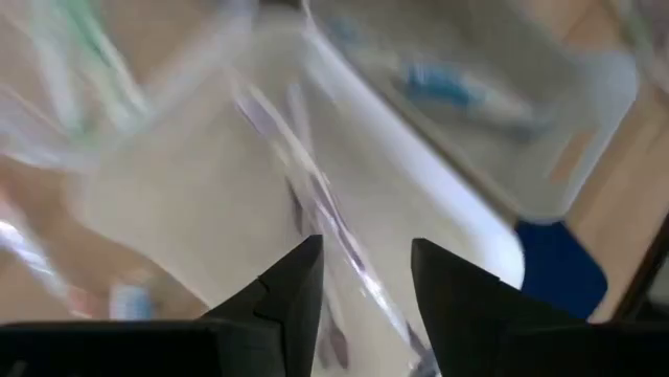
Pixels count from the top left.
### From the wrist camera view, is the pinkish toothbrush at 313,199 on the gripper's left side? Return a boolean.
True

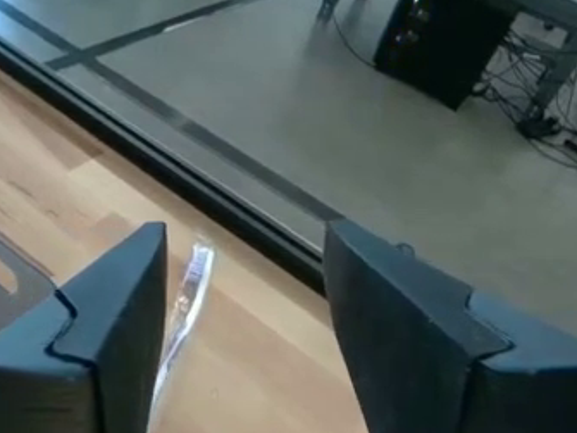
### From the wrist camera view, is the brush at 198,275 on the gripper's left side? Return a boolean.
True

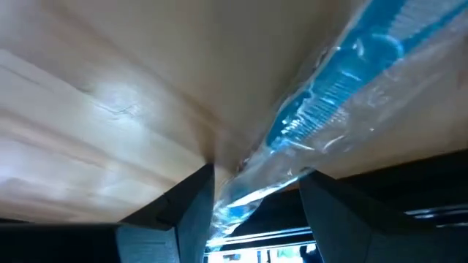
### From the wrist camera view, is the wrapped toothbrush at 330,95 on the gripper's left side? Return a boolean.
False

